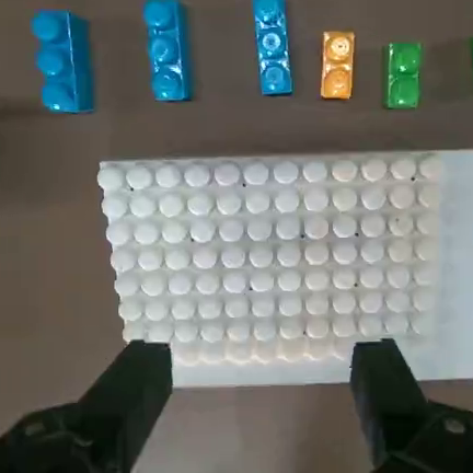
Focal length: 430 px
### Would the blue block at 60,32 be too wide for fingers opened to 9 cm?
No.

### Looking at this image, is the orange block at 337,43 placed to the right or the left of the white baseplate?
Right.

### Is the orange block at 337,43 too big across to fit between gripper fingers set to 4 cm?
No.

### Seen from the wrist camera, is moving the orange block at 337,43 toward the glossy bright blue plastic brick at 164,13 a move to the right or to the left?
Left.

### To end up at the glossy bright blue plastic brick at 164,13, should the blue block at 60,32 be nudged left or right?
Right.

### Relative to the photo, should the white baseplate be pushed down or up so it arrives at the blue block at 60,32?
Up.

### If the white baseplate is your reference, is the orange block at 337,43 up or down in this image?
Up.

